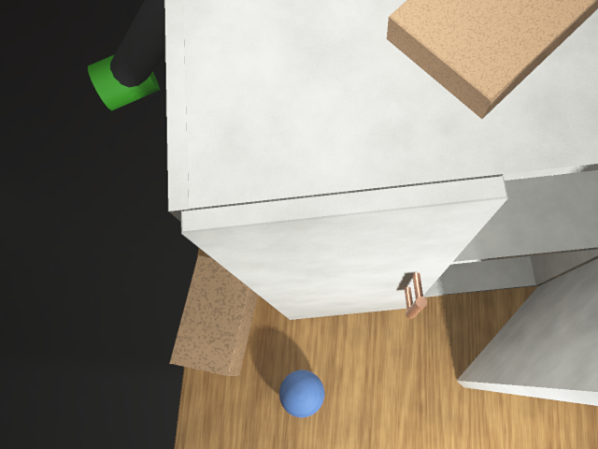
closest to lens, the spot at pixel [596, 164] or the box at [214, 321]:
spot at pixel [596, 164]
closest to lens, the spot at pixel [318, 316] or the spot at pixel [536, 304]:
spot at pixel [536, 304]
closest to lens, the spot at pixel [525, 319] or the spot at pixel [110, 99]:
spot at pixel [525, 319]
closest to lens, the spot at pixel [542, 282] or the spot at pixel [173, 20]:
spot at pixel [173, 20]
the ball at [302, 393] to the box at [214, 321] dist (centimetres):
16
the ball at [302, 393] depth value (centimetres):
77
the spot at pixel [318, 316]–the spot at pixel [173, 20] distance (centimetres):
57
